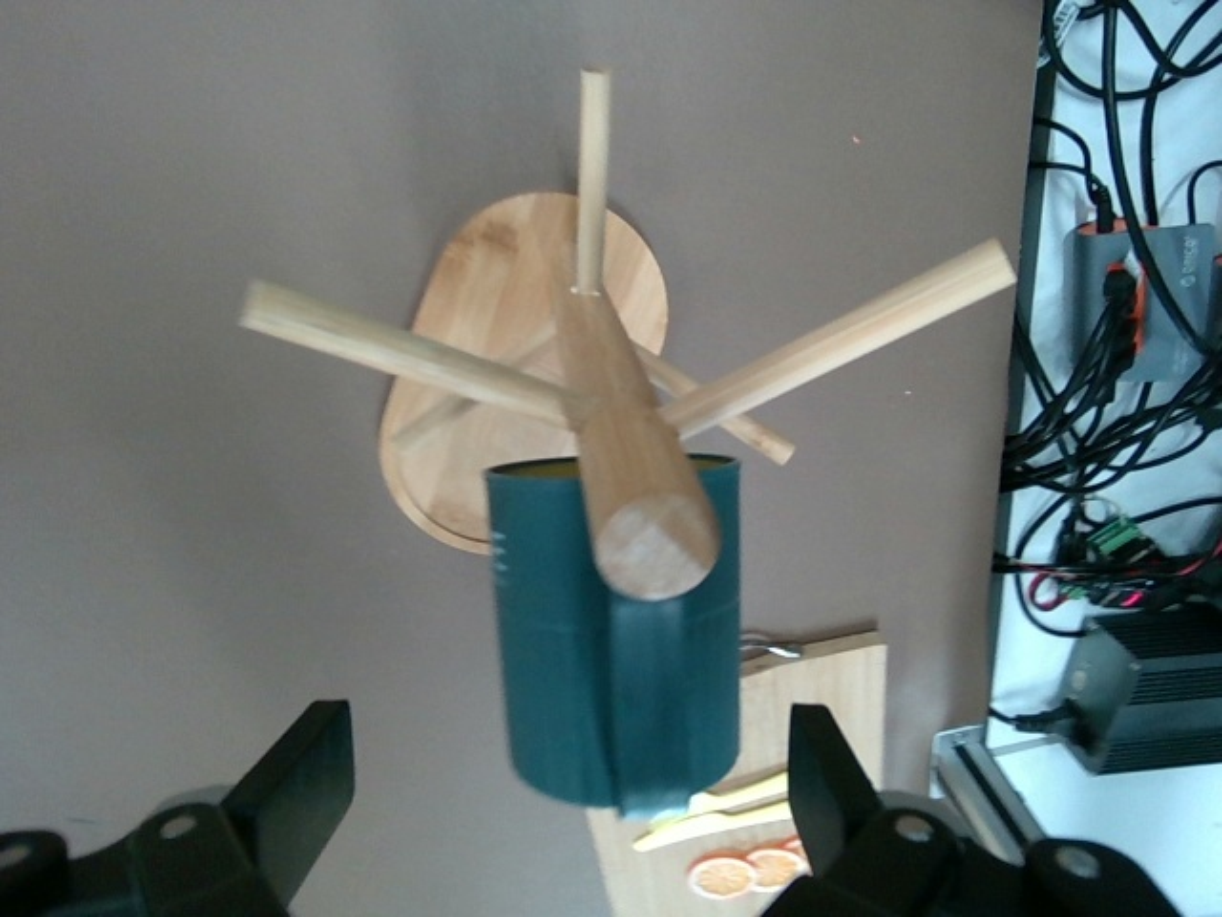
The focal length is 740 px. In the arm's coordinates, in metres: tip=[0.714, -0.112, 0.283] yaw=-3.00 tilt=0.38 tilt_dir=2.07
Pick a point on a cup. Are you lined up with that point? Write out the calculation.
Cup: pixel (615, 631)
Going straight down, the gripper lands at: (558, 638)
Offset right in the picture ≈ 0.013 m
Offset up in the picture ≈ 0.018 m
Picture right, in the arm's axes = (cos(yaw), sin(yaw)) = (cos(-3.00), sin(-3.00)) = (-0.990, -0.141)
Picture up, in the arm's axes = (-sin(yaw), cos(yaw)) = (0.141, -0.990)
Move = offset right * picture right + offset up * picture up = 0.013 * (-0.990, -0.141) + 0.018 * (0.141, -0.990) = (-0.010, -0.020) m
Target = tip + move = (0.714, -0.112) + (-0.010, -0.020) = (0.704, -0.132) m
Length of the move = sqrt((-0.010)^2 + (-0.020)^2) = 0.022 m
Lined up (within 0.02 m)? 0.022 >= 0.02, so no
